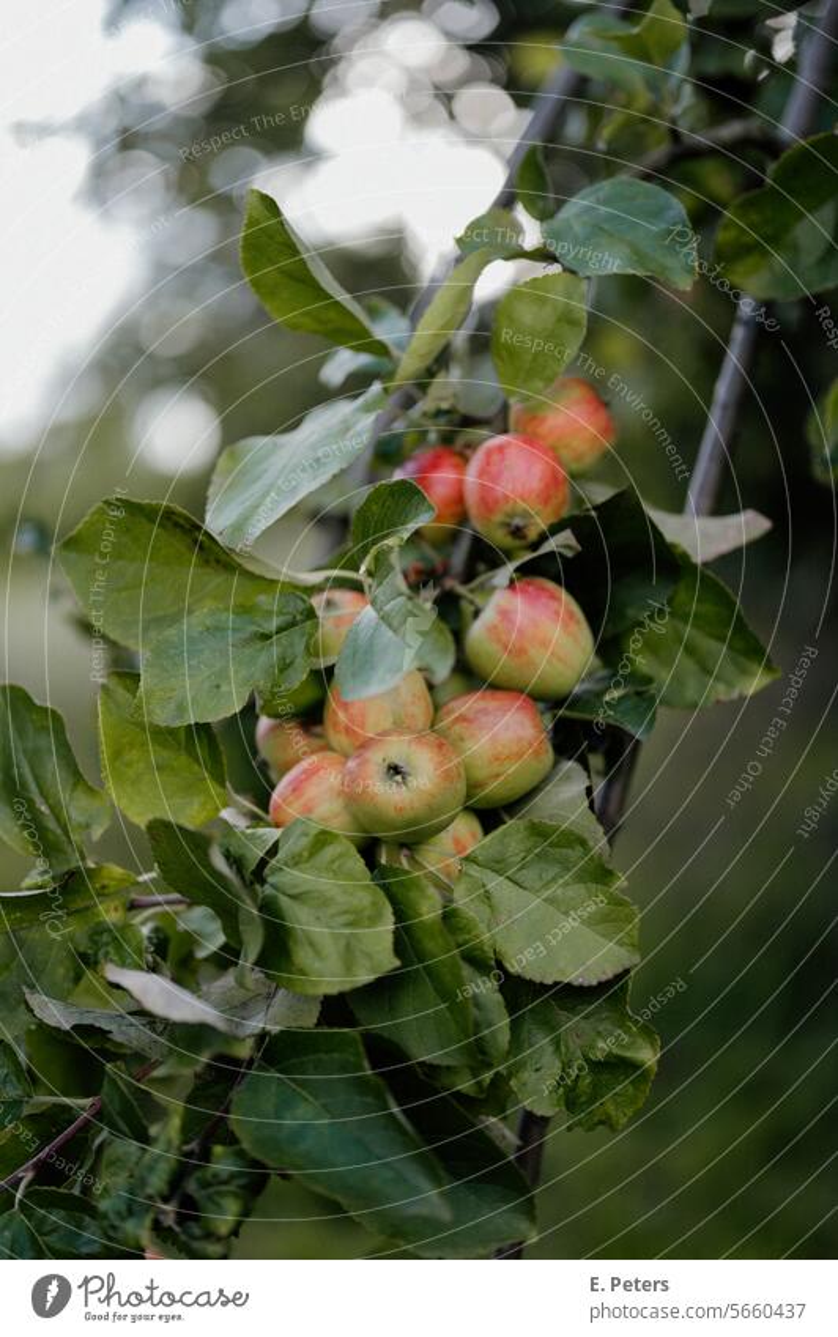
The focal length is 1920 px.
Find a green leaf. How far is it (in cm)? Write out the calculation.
Location: (378, 1150)
Edge pixels: (249, 1074), (526, 1238)
Size in the image = √((526 − 249)² + (1238 − 1074)²) = 322 px
Physical size ≈ 10.1 cm
Depth = focal length × physical size ÷ size in the image = 1920 × 10.1 ÷ 322 = 60.2 cm
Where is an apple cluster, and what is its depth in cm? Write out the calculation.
Location: (478, 709)
Edge pixels: (359, 841), (586, 388)
Size in the image = √((586 − 359)² + (841 − 388)²) = 507 px
Physical size ≈ 17.7 cm
Depth = focal length × physical size ÷ size in the image = 1920 × 17.7 ÷ 507 = 67.0 cm
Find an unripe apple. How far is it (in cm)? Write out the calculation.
Location: (531, 640)
Edge pixels: (470, 627), (593, 652)
Size in the image = √((593 − 470)² + (652 − 627)²) = 126 px
Physical size ≈ 4.4 cm
Depth = focal length × physical size ÷ size in the image = 1920 × 4.4 ÷ 126 = 67.0 cm
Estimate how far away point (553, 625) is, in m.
0.67
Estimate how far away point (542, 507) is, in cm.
71.8
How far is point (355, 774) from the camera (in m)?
0.63
